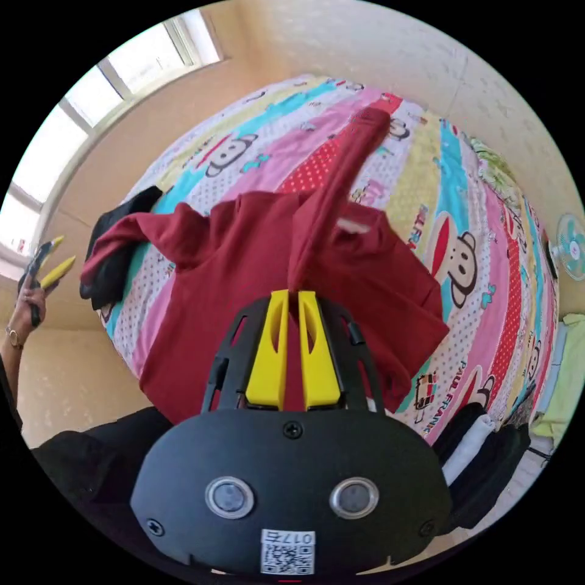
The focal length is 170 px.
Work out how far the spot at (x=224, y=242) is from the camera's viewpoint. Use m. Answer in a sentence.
It's roughly 0.259 metres from the lens.

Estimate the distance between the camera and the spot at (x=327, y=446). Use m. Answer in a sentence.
It's roughly 0.040 metres from the lens.

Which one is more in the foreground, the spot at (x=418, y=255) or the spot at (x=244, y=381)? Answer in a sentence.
The spot at (x=244, y=381) is closest.

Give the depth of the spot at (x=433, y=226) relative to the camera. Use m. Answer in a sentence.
The spot at (x=433, y=226) sits about 0.253 metres away.

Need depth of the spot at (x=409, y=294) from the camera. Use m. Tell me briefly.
Roughly 0.231 metres.

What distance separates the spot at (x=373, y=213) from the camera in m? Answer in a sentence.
I'd estimate 0.256 metres.

